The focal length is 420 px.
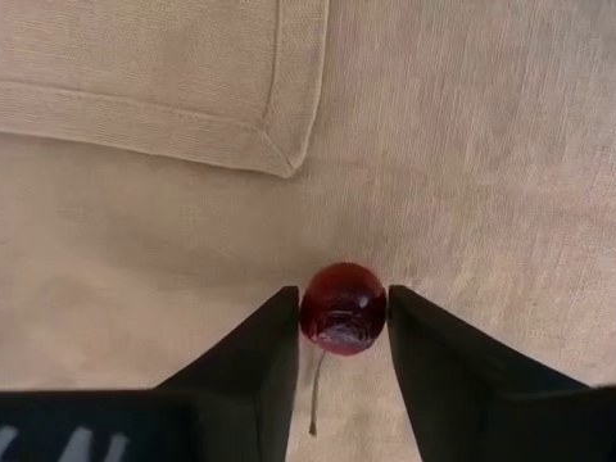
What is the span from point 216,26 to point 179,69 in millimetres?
15

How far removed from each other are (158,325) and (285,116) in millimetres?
73

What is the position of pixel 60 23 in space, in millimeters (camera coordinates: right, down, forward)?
(-65, -54, 108)

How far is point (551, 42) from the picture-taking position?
0.307ft

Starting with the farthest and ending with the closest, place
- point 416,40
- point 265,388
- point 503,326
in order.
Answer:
1. point 503,326
2. point 416,40
3. point 265,388

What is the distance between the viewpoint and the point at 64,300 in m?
0.13

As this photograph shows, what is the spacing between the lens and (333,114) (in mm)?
101

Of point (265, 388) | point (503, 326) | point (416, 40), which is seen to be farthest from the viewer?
point (503, 326)

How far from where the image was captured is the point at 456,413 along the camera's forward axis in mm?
68

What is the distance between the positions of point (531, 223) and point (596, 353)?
0.04 metres

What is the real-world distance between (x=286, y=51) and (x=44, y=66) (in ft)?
0.22

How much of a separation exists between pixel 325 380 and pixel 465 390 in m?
0.07

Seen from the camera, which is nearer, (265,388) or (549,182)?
(265,388)

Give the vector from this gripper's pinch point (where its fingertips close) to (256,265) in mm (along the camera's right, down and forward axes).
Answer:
(-25, -9, 7)

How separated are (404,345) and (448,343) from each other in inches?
0.77

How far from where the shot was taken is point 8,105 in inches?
4.56

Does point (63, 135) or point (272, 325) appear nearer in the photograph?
point (272, 325)

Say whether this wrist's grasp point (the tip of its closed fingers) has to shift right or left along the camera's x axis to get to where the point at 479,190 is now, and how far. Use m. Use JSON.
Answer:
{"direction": "right", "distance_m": 0.032}

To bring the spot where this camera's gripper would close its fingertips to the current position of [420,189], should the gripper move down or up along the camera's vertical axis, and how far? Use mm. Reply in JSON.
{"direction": "up", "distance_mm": 29}

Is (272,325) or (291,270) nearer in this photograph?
(272,325)

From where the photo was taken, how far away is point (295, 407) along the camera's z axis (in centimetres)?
12.9

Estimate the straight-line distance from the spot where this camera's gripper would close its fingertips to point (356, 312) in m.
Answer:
0.008

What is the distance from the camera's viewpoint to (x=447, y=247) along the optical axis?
0.360 feet

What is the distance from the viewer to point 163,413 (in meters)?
0.04

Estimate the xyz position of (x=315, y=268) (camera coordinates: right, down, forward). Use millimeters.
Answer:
(2, 10, 115)

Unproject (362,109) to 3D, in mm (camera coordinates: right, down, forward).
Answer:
(13, -29, 100)

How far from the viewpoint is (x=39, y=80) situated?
0.371ft
